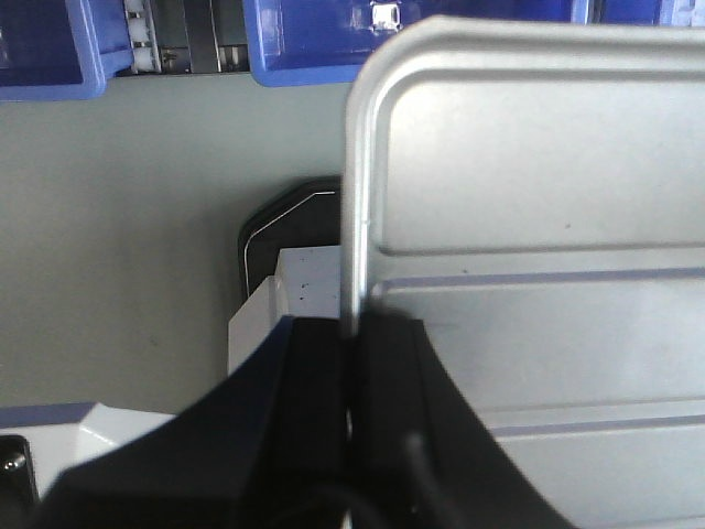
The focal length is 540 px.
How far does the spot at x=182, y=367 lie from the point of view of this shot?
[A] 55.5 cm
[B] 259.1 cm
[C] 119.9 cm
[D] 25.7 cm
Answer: C
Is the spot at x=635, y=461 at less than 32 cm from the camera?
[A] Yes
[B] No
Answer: A
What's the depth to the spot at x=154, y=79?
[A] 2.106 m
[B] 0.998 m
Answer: B
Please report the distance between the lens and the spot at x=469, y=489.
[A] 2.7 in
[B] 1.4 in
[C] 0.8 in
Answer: A
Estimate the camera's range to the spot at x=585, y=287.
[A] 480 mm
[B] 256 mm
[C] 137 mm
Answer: C
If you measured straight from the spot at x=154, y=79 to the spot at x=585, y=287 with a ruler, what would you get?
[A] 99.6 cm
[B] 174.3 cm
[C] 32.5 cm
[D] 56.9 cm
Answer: A
